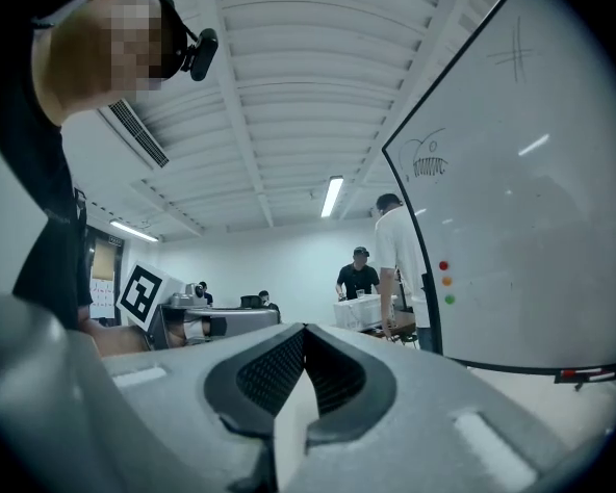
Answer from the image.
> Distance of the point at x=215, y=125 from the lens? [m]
Approximately 1.314 m
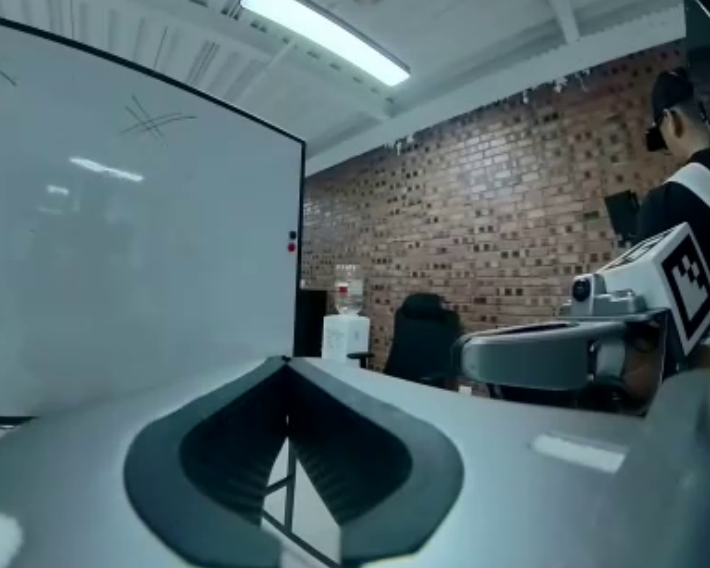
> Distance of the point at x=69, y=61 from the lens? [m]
Approximately 0.286 m
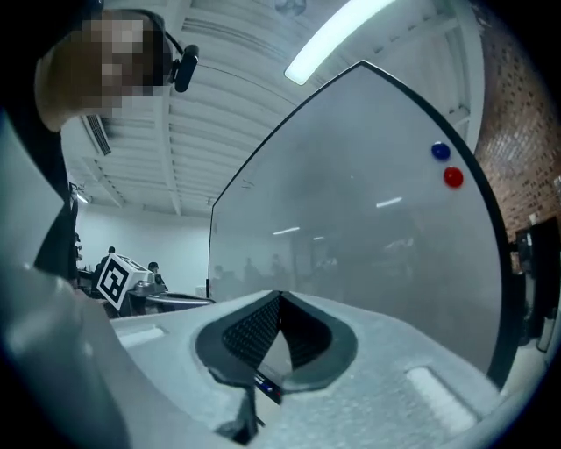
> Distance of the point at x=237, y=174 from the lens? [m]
Approximately 0.666 m
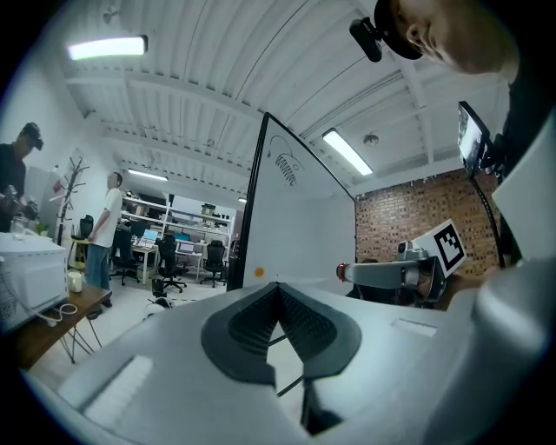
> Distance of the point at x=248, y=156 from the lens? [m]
Approximately 2.533 m
